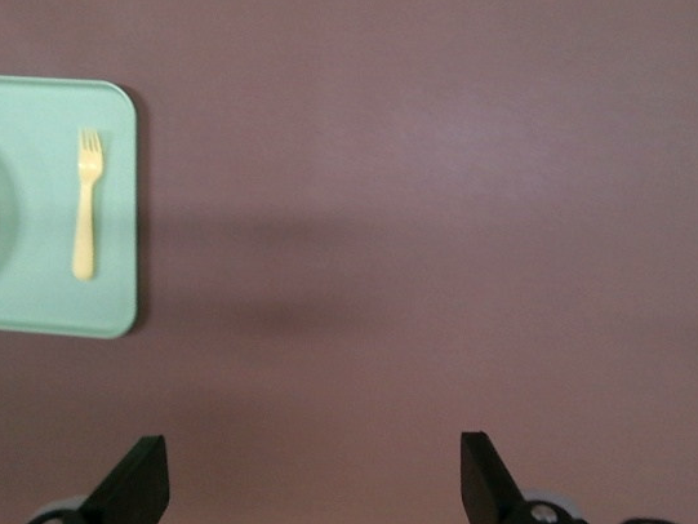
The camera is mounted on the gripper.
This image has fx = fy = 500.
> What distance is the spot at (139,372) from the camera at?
549 mm
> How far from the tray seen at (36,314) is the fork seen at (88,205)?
140 mm
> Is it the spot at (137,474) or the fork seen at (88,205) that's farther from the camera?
The fork seen at (88,205)
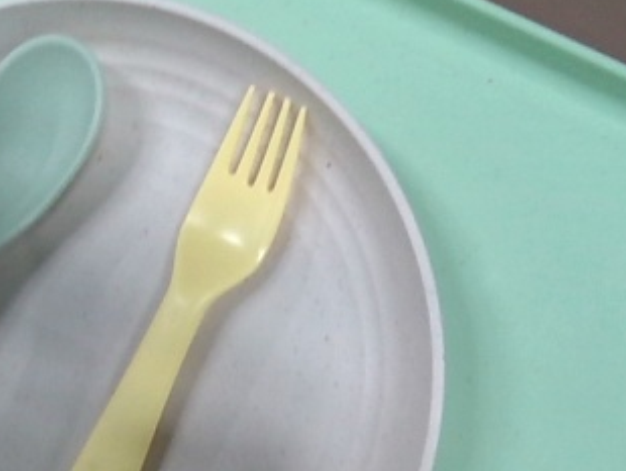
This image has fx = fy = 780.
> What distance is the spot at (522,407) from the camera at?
212 mm
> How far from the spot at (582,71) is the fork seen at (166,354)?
132 mm
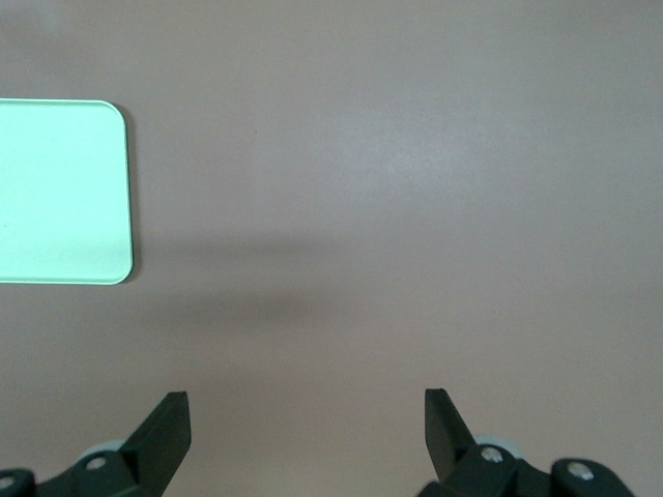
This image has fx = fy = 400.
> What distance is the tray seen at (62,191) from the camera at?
585 mm
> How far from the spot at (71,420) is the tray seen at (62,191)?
371 mm
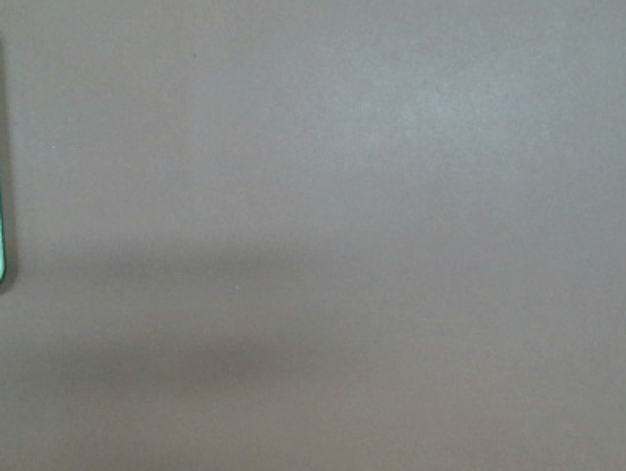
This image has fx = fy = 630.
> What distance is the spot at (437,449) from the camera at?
616 mm
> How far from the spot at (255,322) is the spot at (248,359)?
39 mm
